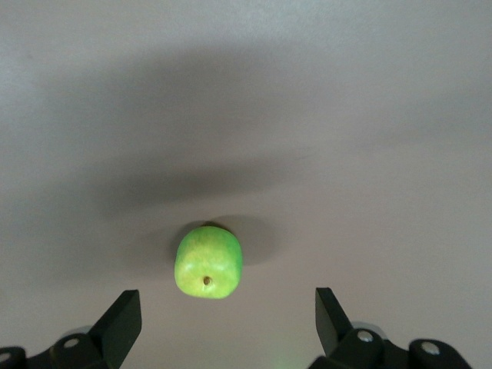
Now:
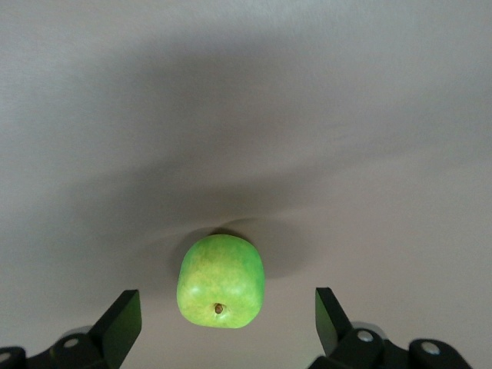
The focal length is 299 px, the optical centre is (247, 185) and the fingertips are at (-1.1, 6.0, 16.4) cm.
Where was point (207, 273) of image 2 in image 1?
[200, 252]
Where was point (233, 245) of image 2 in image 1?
[220, 234]
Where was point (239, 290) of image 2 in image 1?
[223, 266]
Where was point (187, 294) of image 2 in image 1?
[184, 267]
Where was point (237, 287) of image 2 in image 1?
[221, 264]
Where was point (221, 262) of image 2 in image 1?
[211, 245]
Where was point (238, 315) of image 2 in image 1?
[221, 287]
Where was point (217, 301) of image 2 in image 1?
[206, 274]
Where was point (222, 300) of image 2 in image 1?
[210, 273]
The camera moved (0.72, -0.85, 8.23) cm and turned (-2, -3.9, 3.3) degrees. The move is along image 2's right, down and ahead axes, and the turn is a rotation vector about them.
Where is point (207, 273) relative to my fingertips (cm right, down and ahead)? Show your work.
Match in image 1: (200, 252)
Lens distortion: small
Without the rotation = (200, 252) rotated by (2, 3.9, -3.3) degrees = (224, 243)
Parallax in y = 243 − 273 = -30 px
Pixels from centre = 243 − 185 = 58 px
Depth = (focal length × move down − pixels from centre × move ahead) ÷ parallax = (299 × (-0.85) − 58 × 8.23) ÷ (-30) = (-254.15 − 477.34) ÷ (-30) = -731.49 ÷ (-30) = 24.4 cm
Right of the camera = (x − centre x) × depth ÷ focal length = (207 − 247) × 24.4 ÷ 299 = -3.3 cm
Down from the camera = (y − centre y) × depth ÷ focal length = (273 − 185) × 24.4 ÷ 299 = 7.2 cm
From the fingertips = (right, down, depth) − fingertips = (-3.3, 7.2, 24.4) − (-1.1, 6.0, 16.4) = (-2.2, 1.2, 8.0) cm
Would closing now pinch that exact spot? no
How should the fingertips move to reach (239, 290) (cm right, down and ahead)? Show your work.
Match in image 1: (223, 266)
Lens distortion: small
Without the rotation = (223, 266) rotated by (2, 3.9, -3.3) degrees = (248, 255)
Parallax in y = 255 − 290 = -35 px
Pixels from centre = 255 − 185 = 70 px
Depth = (focal length × move down − pixels from centre × move ahead) ÷ parallax = (299 × (-0.85) − 70 × 8.23) ÷ (-35) = (-254.15 − 576.1) ÷ (-35) = -830.25 ÷ (-35) = 23.7 cm
Right of the camera = (x − centre x) × depth ÷ focal length = (239 − 247) × 23.7 ÷ 299 = -0.6 cm
Down from the camera = (y − centre y) × depth ÷ focal length = (290 − 185) × 23.7 ÷ 299 = 8.3 cm
From the fingertips = (right, down, depth) − fingertips = (-0.6, 8.3, 23.7) − (-1.1, 6.0, 16.4) = (0.5, 2.3, 7.3) cm
Would closing now pinch that exact spot? no
